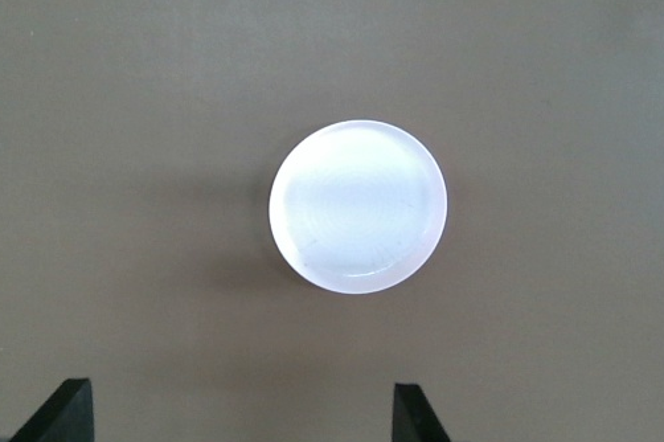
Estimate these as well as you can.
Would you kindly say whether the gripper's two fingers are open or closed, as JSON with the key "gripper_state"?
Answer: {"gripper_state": "open"}
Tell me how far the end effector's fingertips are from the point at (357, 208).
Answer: 0.40 metres from the fingertips.
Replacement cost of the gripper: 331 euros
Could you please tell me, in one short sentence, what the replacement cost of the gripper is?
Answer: The replacement cost of the gripper is 331 euros.
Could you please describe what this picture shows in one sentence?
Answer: A round white dish-like object sits on a plain grey-brown surface, with two dark gripper fingers visible along the bottom edge.
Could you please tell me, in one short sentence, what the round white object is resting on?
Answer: The round white object is resting on a plain, grey-brown surface.
